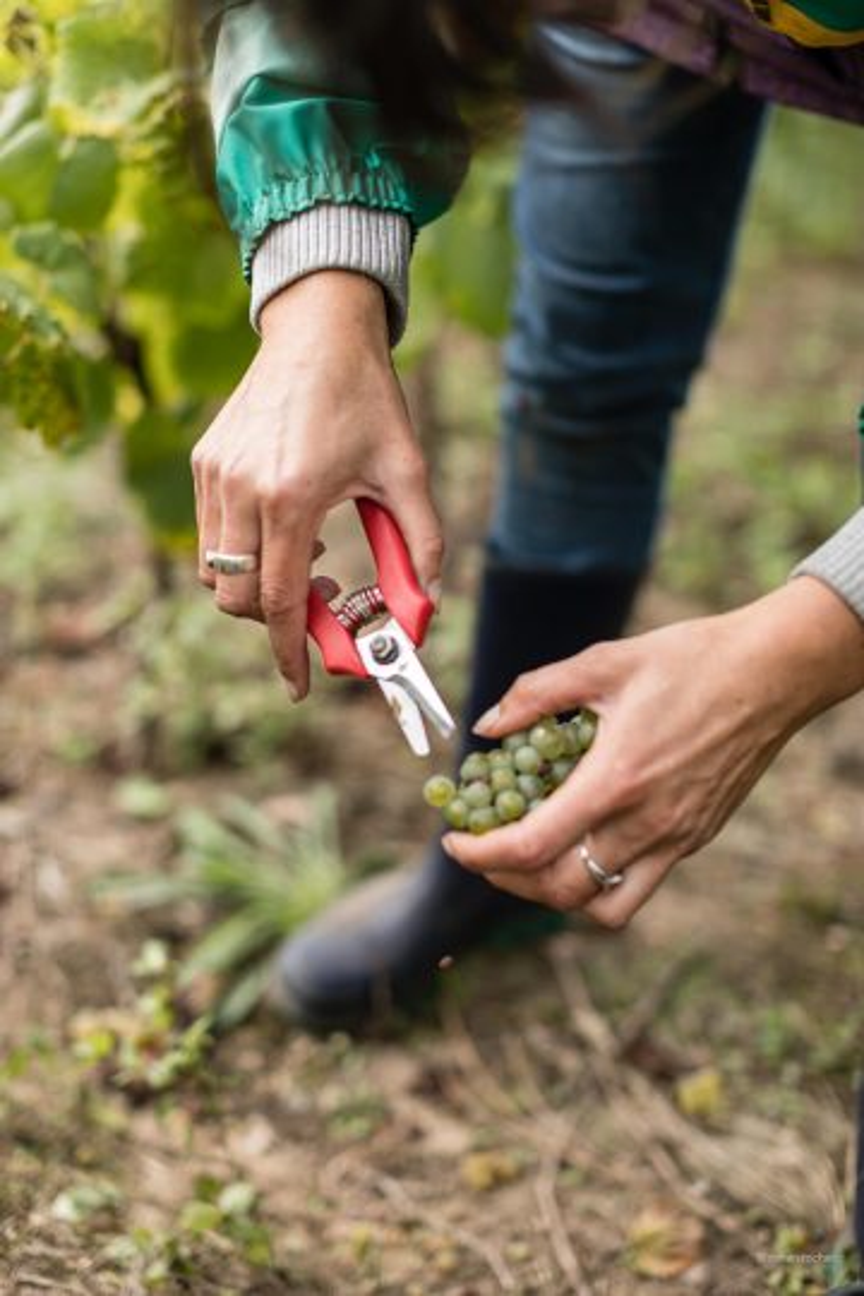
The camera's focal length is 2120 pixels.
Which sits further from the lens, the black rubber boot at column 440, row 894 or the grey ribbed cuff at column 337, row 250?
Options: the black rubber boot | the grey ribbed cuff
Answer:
the black rubber boot
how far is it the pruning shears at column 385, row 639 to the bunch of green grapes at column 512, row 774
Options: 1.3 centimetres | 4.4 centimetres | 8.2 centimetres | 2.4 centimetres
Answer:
8.2 centimetres
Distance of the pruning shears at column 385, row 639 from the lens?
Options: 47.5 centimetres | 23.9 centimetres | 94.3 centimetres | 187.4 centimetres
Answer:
94.3 centimetres
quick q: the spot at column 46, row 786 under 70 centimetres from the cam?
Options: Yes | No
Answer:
No
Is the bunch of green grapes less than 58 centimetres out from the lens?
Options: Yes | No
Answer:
No
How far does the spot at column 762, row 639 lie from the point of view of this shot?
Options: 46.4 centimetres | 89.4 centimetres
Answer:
89.4 centimetres
